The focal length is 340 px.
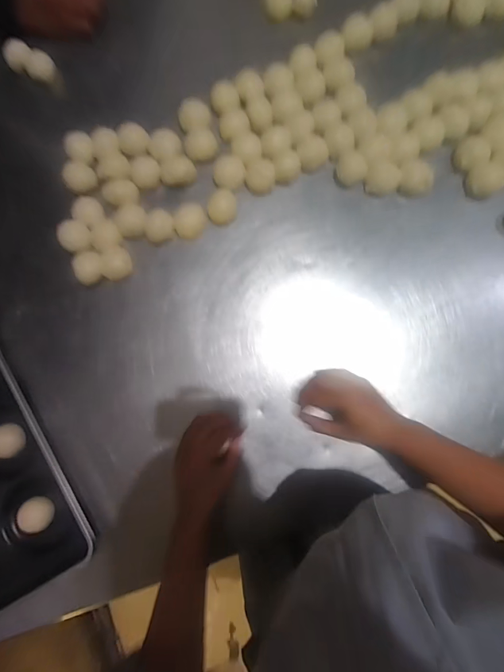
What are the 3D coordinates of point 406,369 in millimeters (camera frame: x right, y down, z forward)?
(221, 47, 485)

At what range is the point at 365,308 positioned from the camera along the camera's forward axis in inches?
19.64

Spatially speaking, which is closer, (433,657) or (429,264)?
(433,657)

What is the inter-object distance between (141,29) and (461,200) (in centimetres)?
57.4

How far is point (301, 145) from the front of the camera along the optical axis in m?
0.502

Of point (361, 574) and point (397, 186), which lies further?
point (397, 186)

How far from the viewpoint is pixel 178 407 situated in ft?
1.613

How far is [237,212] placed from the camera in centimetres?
51.1

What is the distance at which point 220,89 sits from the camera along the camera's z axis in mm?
505

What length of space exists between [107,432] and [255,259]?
33.8cm

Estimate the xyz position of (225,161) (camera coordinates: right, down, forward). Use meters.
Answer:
(-0.039, -0.259, 0.503)

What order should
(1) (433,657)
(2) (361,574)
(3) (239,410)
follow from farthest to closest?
(3) (239,410) > (2) (361,574) > (1) (433,657)

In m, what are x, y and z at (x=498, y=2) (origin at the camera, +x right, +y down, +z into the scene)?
(0.371, -0.503, 0.509)

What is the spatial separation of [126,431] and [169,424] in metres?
0.065

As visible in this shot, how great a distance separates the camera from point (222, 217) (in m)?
0.506

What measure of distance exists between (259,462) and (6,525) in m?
0.374

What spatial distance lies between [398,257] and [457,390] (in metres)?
0.207

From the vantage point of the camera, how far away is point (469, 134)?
1.617 feet

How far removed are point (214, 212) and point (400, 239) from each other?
0.278 m

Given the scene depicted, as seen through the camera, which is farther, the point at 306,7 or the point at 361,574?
the point at 306,7

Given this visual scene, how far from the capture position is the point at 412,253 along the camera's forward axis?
0.500m

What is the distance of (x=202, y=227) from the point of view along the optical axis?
51.0cm

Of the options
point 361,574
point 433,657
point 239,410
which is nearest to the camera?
point 433,657
